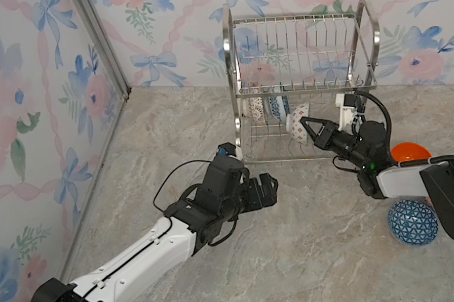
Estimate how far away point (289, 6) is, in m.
1.035
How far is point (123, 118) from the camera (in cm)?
118.2
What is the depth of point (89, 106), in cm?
107.4
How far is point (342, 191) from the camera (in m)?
0.995
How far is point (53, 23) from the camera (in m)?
0.900
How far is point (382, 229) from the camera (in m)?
0.929
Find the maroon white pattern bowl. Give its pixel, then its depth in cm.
(256, 105), 100.3 cm
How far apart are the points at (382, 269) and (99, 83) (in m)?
0.938
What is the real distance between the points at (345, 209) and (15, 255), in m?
0.727
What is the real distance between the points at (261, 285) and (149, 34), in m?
0.757
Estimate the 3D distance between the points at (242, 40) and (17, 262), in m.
0.766
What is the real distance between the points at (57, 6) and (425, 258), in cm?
106.4
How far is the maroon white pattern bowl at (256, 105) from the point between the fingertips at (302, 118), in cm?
13.9
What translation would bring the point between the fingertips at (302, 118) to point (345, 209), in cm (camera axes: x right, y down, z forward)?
10.9, 23.1, 1.9
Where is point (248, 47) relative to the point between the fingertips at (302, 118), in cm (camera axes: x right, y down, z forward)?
-15.5, -22.0, 19.2
